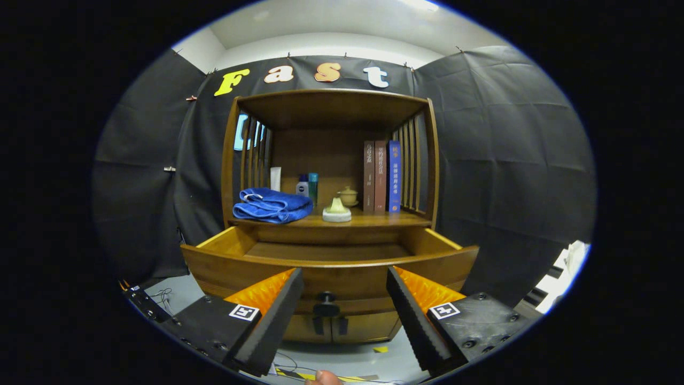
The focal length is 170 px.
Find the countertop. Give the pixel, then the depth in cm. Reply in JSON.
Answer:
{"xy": [374, 219], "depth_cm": 46.4}

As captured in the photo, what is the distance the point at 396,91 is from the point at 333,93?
1.020 meters

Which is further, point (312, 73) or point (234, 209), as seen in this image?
point (312, 73)

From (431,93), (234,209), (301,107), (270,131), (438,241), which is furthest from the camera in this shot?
(431,93)

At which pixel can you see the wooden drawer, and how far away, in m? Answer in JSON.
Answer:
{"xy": [235, 264], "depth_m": 0.184}

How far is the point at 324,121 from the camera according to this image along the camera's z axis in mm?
595

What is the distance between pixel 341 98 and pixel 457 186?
817 mm

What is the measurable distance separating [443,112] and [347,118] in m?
0.784

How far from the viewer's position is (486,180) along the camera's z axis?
0.675 meters

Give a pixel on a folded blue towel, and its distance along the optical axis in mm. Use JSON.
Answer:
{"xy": [272, 205], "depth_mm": 411}

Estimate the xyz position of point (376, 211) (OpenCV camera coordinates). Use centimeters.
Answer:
(9.9, 4.4, 57.1)

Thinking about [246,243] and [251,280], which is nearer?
[251,280]

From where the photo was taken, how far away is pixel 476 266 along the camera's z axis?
68.7 cm

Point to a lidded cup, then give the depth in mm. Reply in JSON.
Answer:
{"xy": [349, 196], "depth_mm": 640}

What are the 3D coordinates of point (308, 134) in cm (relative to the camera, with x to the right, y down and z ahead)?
(-16.6, -32.2, 69.4)

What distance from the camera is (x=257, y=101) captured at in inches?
14.64

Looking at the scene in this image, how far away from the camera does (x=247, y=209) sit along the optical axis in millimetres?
383

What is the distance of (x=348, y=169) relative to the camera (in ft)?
2.374

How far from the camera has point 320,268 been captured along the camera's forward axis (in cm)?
18.7

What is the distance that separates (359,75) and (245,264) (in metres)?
1.462

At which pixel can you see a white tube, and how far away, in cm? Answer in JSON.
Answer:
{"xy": [275, 178], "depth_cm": 62.6}

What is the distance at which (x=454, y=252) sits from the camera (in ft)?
0.706
